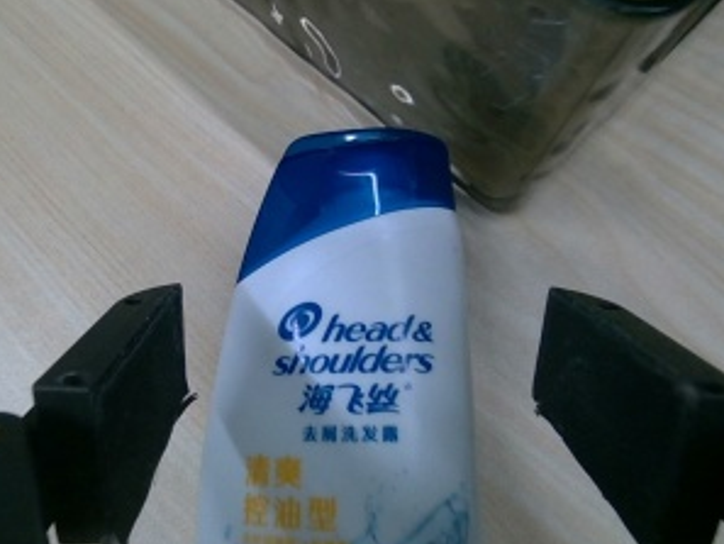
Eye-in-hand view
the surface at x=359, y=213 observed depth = 0.118 m
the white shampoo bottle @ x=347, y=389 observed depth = 0.106 m
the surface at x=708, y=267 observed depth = 0.155 m
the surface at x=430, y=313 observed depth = 0.112 m
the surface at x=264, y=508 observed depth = 0.102 m
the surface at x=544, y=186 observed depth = 0.161 m
